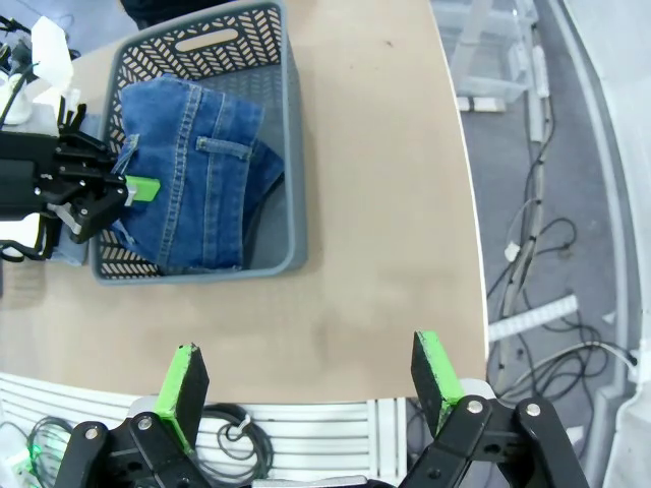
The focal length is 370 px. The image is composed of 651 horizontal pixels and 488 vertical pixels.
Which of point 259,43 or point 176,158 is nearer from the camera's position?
point 176,158

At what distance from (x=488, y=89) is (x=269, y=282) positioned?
1.275 meters

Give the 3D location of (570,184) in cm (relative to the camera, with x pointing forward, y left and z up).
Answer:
(124.3, -98.8, 27.5)

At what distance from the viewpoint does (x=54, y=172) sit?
215mm

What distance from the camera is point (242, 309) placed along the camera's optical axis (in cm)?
43.8

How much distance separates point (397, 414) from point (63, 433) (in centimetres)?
71.2

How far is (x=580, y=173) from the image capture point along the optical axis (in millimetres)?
1241

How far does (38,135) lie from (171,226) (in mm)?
163

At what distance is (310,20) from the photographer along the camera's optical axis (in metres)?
0.467

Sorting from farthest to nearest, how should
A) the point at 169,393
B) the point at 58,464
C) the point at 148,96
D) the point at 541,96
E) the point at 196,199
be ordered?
the point at 541,96 > the point at 58,464 > the point at 196,199 > the point at 148,96 > the point at 169,393

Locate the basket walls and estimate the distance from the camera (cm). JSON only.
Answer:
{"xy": [288, 153], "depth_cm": 31.6}

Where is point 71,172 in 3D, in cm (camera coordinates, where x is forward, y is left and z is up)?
(22.5, 18.8, 6.0)

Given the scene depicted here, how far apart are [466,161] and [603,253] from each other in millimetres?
1239

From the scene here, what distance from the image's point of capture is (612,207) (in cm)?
119.7

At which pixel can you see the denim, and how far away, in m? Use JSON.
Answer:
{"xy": [197, 173], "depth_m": 0.329}

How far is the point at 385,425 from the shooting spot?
53.9 centimetres

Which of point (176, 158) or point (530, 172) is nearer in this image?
point (176, 158)

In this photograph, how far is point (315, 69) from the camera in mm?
457

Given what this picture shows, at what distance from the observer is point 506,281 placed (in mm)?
1245
